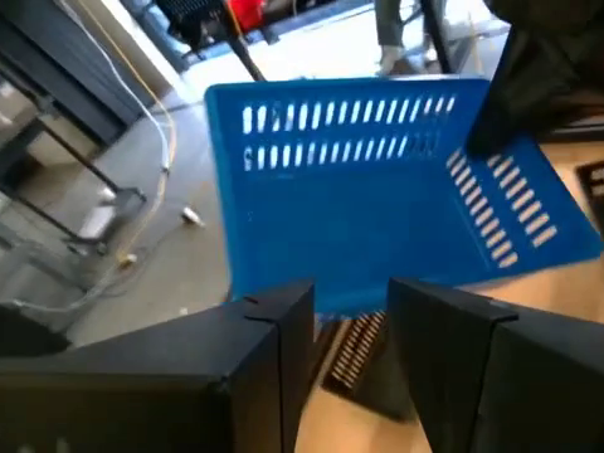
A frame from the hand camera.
(1) Can you tell me which is farther away, the point at 503,157 or the point at 519,422?
Solution: The point at 503,157.
(2) what is distance of the point at 394,155 to the camera
Solution: 0.277 m.
(3) From this vantage point, how far off is the point at 324,252?
Solution: 0.249 m.
(4) I need to know: is the point at 471,414 nearer the camera than the point at 414,142 is?
Solution: Yes.
